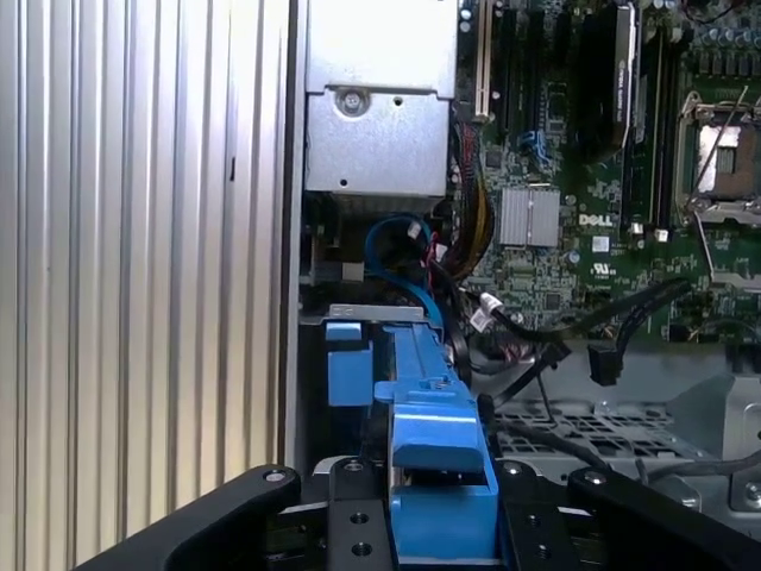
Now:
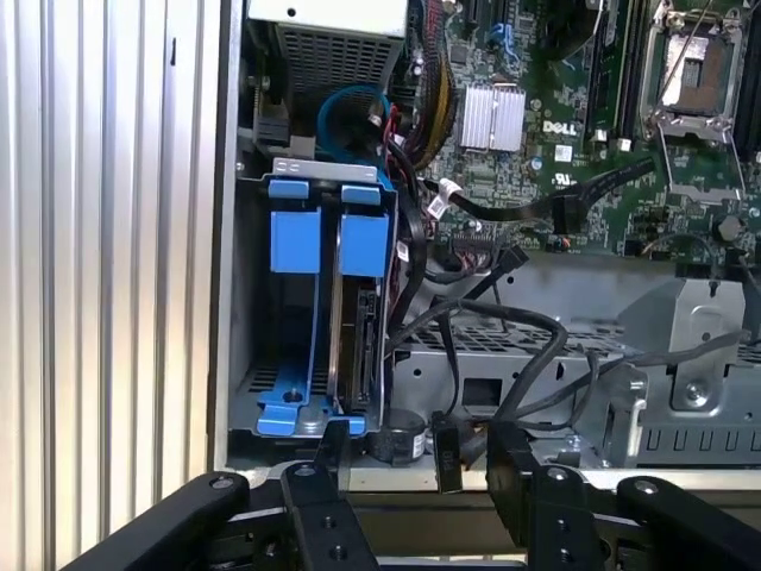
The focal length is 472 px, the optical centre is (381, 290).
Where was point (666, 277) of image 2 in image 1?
[716, 361]
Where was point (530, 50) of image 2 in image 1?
[562, 149]
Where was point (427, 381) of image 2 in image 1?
hidden
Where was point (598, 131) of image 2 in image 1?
[634, 224]
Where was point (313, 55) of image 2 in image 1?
[361, 202]
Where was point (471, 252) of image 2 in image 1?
[514, 343]
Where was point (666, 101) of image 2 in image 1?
[702, 188]
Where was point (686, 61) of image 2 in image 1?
[719, 149]
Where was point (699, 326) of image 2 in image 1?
[753, 424]
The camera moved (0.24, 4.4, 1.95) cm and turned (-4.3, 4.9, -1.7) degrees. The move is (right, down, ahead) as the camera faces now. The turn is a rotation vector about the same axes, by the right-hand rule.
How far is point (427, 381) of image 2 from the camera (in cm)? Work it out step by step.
Match in image 1: hidden, so can't triangulate
Depth by eye ≈ 27.7 cm
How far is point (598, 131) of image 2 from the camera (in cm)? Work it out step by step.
Match in image 1: (634, 224)
Lens distortion: small
With the camera's turn undone = (634, 224) rotated by (4.3, -4.9, 1.7) degrees = (589, 198)
Parallax in y = 198 − 131 = 67 px
Pixels from centre = 198 − 290 = -92 px
Depth = (focal length × move down − pixels from centre × move ahead) / parallax = (472 × 4.4 − (-92) × 1.95) / 67 = (2076.8 − (-179.4)) / 67 = 2256.2 / 67 = 33.7 cm
